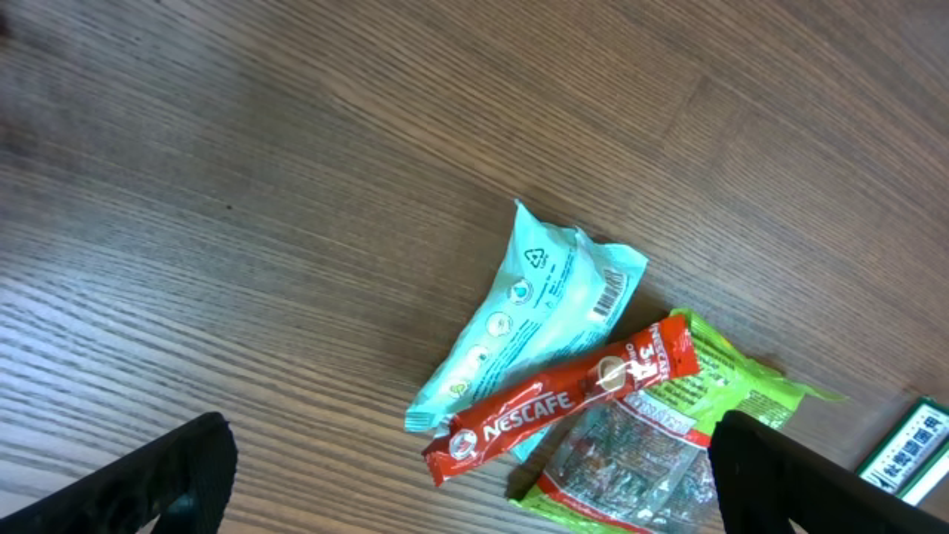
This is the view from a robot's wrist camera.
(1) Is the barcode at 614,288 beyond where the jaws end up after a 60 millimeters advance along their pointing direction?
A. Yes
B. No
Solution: A.
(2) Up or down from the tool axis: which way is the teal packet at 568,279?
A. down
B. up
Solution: A.
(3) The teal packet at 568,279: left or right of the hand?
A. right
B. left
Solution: A.
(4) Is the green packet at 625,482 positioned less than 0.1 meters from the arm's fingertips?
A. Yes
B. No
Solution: B.
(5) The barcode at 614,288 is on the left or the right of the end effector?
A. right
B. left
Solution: A.
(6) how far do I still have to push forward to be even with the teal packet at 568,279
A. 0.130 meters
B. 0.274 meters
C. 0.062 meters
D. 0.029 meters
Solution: A.
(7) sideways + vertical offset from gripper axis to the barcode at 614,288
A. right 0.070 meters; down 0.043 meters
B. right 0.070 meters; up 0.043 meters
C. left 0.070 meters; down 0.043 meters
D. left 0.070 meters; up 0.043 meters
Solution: A.
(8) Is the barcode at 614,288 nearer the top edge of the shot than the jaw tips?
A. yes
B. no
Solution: A.
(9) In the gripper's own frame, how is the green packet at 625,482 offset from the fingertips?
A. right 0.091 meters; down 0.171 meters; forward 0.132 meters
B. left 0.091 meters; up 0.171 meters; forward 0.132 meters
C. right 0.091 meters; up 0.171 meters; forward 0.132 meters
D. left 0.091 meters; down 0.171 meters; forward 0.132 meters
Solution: A.
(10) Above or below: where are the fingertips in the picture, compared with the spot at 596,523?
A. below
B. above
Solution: B.
